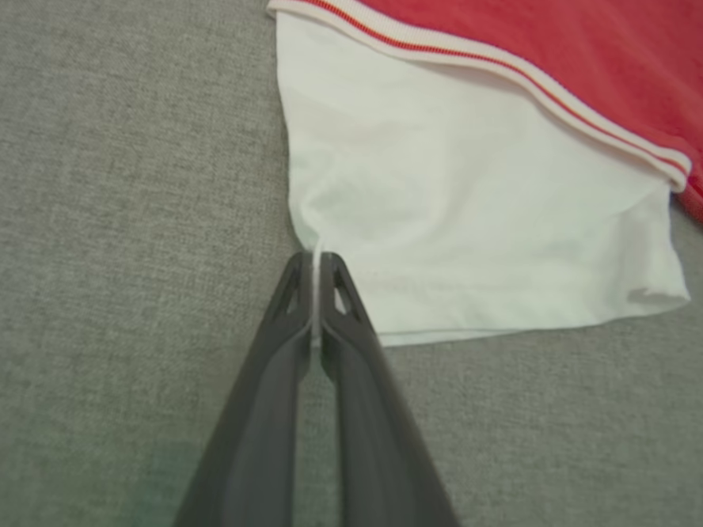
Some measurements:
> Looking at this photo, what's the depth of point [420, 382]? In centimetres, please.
It's roughly 10.8 centimetres from the lens.
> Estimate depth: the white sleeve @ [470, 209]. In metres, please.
Roughly 0.128 metres.
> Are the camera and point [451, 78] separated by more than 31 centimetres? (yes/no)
no
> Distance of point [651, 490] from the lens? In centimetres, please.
Depth: 12.4 centimetres.
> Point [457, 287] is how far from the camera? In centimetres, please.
Looks like 12.0 centimetres.
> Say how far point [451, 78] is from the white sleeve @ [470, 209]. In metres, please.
roughly 0.050 metres
